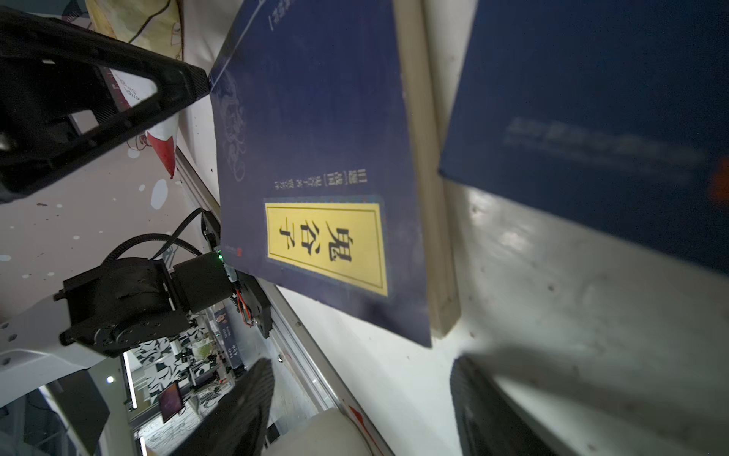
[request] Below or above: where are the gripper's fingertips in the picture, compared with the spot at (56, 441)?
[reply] In the picture, the gripper's fingertips are above the spot at (56, 441).
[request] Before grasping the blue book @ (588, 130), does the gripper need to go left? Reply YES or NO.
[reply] NO
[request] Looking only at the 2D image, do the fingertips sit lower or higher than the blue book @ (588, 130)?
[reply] In the 2D image, the fingertips appear lower than the blue book @ (588, 130).
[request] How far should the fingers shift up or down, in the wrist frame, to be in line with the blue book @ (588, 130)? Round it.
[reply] Just 8 cm up.
